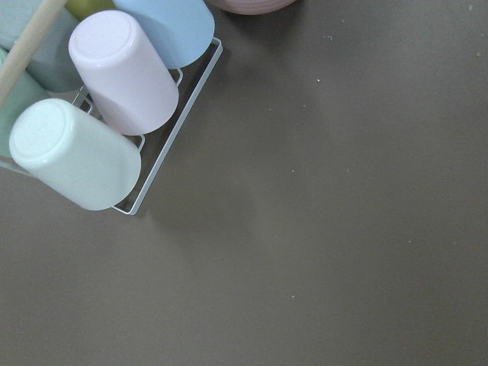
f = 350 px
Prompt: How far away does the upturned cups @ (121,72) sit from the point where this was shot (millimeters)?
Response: 271 mm

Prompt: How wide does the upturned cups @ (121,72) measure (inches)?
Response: 2.5 in

